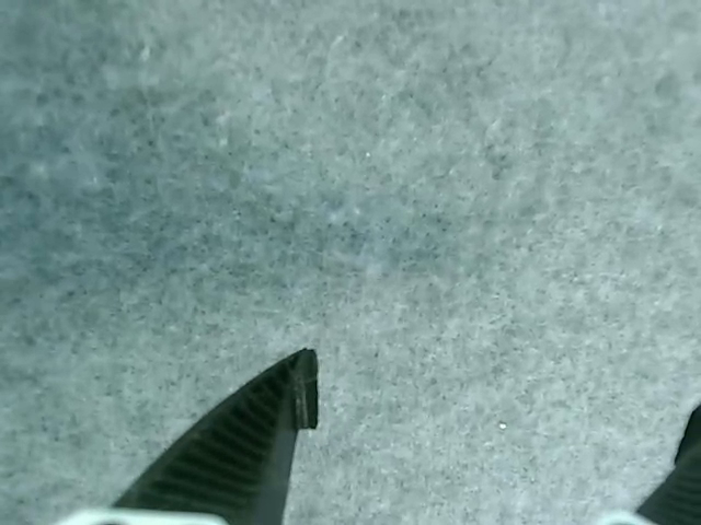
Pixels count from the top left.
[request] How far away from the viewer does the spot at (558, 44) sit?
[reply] roughly 15.7 centimeters
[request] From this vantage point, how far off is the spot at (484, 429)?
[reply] roughly 17.0 centimeters
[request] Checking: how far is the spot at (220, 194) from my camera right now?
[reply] roughly 15.5 centimeters
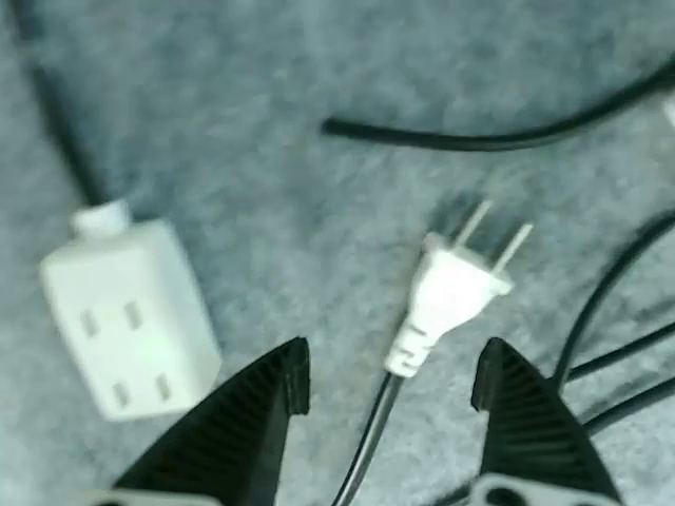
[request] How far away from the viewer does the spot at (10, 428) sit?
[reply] roughly 15.9 centimeters
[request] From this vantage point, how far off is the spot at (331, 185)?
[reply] roughly 12.0 centimeters
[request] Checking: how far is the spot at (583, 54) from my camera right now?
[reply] roughly 10.6 centimeters
